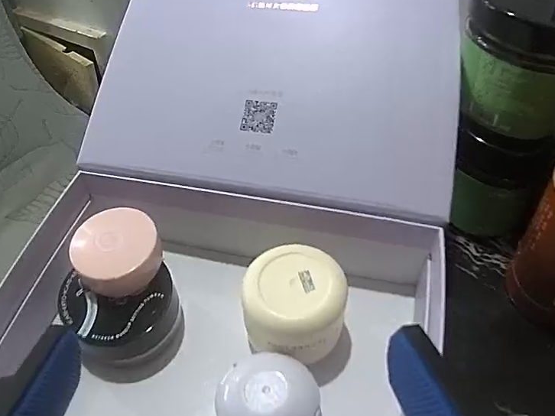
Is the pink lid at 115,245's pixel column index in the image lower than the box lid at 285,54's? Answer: Yes.
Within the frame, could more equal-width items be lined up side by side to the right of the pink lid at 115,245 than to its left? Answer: Yes.
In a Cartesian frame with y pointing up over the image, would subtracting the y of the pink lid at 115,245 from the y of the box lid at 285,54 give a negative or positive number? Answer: Positive.
